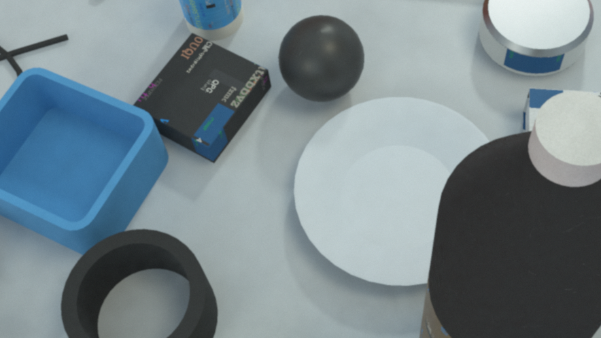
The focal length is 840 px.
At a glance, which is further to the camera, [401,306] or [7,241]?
[7,241]

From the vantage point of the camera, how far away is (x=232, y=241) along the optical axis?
624 mm

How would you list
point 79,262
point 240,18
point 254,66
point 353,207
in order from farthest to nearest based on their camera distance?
1. point 240,18
2. point 254,66
3. point 353,207
4. point 79,262

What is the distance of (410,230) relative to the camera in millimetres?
612

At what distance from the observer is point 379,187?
63.0cm

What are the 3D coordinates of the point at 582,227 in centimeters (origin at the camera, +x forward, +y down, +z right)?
(31.5, 2.2, 10.5)

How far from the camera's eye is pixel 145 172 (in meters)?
0.63

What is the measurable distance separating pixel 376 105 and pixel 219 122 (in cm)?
12.1

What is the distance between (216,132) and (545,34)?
262 millimetres

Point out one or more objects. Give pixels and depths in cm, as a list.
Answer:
- plate (381, 185): 63.1 cm
- can (535, 32): 64.6 cm
- bin (72, 159): 66.5 cm
- box (204, 96): 65.5 cm

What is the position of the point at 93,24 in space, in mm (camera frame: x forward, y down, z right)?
(731, -125, -179)

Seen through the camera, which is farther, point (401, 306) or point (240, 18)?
point (240, 18)

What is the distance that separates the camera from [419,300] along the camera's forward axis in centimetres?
59.1

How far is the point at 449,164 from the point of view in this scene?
63.3 cm

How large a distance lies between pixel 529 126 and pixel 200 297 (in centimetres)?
26.5

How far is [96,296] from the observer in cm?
59.6

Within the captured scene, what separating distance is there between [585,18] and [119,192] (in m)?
0.38

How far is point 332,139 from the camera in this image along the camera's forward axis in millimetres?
639
